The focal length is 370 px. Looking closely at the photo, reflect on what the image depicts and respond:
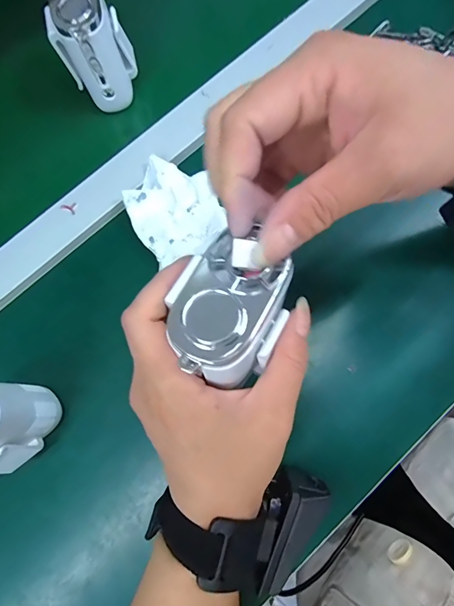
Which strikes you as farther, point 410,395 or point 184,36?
point 184,36

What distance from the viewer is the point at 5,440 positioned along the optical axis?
0.760 feet

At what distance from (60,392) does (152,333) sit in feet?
0.538

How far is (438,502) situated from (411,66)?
22.6cm

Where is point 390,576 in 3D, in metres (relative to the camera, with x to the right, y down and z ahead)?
(0.093, 0.156, 0.199)

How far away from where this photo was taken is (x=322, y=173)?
14.1 centimetres

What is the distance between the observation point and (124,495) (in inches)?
10.29

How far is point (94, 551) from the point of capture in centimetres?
25.3

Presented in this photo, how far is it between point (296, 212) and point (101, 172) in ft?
0.816

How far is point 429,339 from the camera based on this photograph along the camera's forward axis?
0.319 metres

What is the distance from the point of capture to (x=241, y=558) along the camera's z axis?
0.587 feet

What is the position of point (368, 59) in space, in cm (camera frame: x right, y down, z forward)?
(5.0, -8.5, 13.1)

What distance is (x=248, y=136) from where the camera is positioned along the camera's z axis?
0.143 m

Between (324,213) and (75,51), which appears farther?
(75,51)

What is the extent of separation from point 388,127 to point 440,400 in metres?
0.263

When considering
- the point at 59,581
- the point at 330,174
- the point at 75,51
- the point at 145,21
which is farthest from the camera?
the point at 145,21

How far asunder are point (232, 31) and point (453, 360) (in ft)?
2.508

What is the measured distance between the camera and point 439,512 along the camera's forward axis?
0.207 meters

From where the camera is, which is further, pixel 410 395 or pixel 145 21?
pixel 145 21

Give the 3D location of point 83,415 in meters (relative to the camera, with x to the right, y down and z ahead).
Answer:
(-0.111, 0.088, 0.286)

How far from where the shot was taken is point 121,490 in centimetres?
26.2

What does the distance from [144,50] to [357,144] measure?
2.681 feet

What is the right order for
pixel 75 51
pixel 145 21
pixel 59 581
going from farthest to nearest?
pixel 145 21 → pixel 75 51 → pixel 59 581
